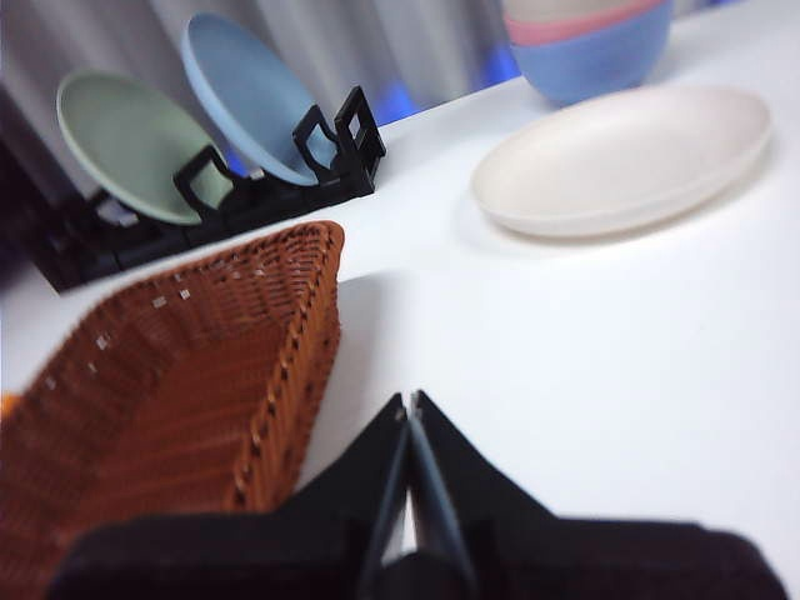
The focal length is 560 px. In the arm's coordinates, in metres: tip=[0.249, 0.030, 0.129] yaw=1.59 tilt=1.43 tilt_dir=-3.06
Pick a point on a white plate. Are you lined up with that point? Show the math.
White plate: pixel (623, 161)
Going straight down, the gripper lands: below the image
Gap right in the image ≈ 0.138 m
Gap up in the image ≈ 0.320 m
Image right, in the arm's axes = (cos(yaw), sin(yaw)) = (cos(1.59), sin(1.59)) = (-0.019, 1.000)
Image up, in the arm's axes = (-sin(yaw), cos(yaw)) = (-1.000, -0.019)
Move = gap right × image right + gap up × image up = 0.138 × (-0.019, 1.000) + 0.320 × (-1.000, -0.019) = (-0.323, 0.132) m
New position = tip + move = (0.249, 0.030) + (-0.323, 0.132) = (-0.074, 0.162) m
Length of the move = √((-0.323)² + 0.132²) = 0.349 m
Lined up (within 0.02 m)? 0.349 ≥ 0.02, so no
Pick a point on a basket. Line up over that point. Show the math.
Basket: pixel (176, 403)
Going straight down, the gripper lands: below the image
Gap right in the image ≈ -0.200 m
Gap up in the image ≈ 0.187 m
Image right, in the arm's axes = (cos(yaw), sin(yaw)) = (cos(1.59), sin(1.59)) = (-0.019, 1.000)
Image up, in the arm's axes = (-sin(yaw), cos(yaw)) = (-1.000, -0.019)
Move = gap right × image right + gap up × image up = -0.200 × (-0.019, 1.000) + 0.187 × (-1.000, -0.019) = (-0.183, -0.204) m
New position = tip + move = (0.249, 0.030) + (-0.183, -0.204) = (0.066, -0.174) m
Length of the move = √((-0.183)² + (-0.204)²) = 0.274 m
Lined up before moving (within 0.02 m)? 0.274 ≥ 0.02, so no
